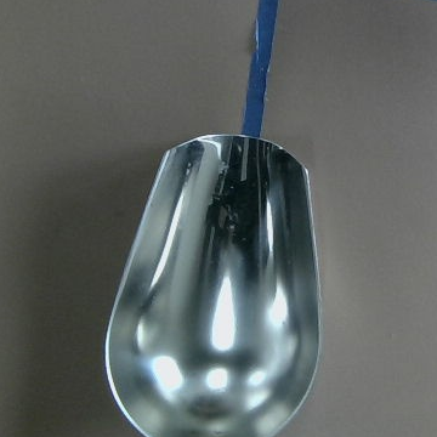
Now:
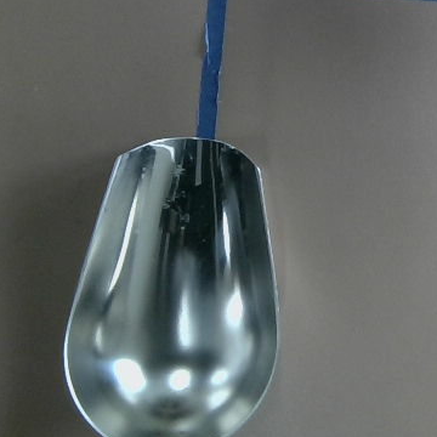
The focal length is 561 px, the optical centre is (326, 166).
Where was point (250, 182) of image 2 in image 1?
[297, 182]
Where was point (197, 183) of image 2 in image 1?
[242, 181]
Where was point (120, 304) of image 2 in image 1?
[162, 300]
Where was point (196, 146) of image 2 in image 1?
[242, 144]
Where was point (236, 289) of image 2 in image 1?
[278, 289]
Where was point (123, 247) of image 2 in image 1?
[167, 242]
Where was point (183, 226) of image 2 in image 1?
[232, 224]
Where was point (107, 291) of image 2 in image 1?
[149, 287]
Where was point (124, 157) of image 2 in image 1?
[172, 152]
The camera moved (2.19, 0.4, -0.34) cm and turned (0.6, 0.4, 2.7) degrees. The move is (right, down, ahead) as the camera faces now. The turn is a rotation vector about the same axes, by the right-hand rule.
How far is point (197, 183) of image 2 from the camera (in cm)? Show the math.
In image 1: (242, 181)
Lens distortion: small
Without the rotation = (242, 181) rotated by (-0.6, -0.4, -2.7) degrees = (239, 191)
Shift in x = 239 − 197 = 42 px
Pixels from centre = 239 − 326 = -87 px
Depth = (focal length × move right − pixels from centre × move ahead) / shift = (561 × 2.19 − (-87) × (-0.34)) / 42 = (1228.59 − 29.58) / 42 = 1199.01 / 42 = 28.5 cm
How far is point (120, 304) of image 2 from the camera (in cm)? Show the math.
In image 1: (162, 300)
Lens distortion: small
Without the rotation = (162, 300) rotated by (-0.6, -0.4, -2.7) degrees = (164, 314)
Shift in x = 164 − 120 = 44 px
Pixels from centre = 164 − 326 = -162 px
Depth = (focal length × move right − pixels from centre × move ahead) / shift = (561 × 2.19 − (-162) × (-0.34)) / 44 = (1228.59 − 55.08) / 44 = 1173.51 / 44 = 26.7 cm
